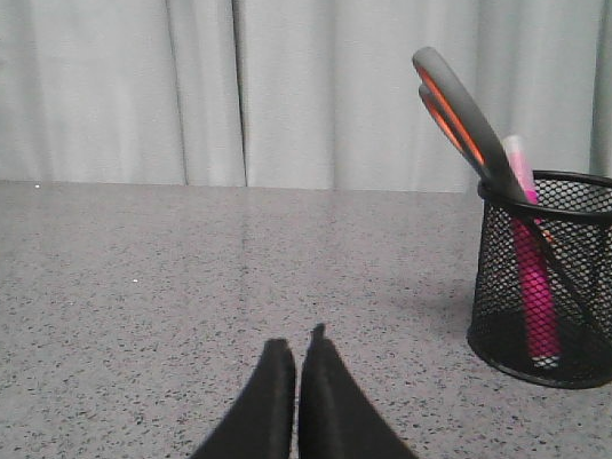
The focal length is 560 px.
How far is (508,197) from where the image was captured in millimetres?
288

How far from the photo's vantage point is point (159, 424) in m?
0.269

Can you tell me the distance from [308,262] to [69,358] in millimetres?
197

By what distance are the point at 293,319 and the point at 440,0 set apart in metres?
0.398

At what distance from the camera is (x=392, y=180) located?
684 millimetres

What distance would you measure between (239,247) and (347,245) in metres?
0.094

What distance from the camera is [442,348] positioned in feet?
1.099

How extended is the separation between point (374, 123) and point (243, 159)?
0.163 metres

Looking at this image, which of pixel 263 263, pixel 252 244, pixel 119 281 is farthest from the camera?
pixel 252 244

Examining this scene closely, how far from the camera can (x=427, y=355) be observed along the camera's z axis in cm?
32.7

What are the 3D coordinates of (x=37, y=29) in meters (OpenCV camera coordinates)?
(-0.304, -0.227, 0.637)

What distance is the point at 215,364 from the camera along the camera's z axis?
1.036 ft

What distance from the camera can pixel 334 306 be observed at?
1.259ft

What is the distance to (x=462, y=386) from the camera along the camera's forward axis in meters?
0.300

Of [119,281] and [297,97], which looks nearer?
[119,281]

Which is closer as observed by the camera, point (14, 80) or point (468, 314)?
point (468, 314)

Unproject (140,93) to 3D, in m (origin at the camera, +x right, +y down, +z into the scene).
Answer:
(-0.188, -0.154, 0.636)

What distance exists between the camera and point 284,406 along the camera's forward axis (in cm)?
8.6

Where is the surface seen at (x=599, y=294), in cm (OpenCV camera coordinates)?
(14.7, 3.2, 28.7)

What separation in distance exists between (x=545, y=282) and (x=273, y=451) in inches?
9.76

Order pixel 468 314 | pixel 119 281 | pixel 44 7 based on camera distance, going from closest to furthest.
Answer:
pixel 468 314, pixel 119 281, pixel 44 7

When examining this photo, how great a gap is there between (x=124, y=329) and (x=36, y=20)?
0.452 metres

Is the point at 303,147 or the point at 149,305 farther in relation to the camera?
the point at 303,147
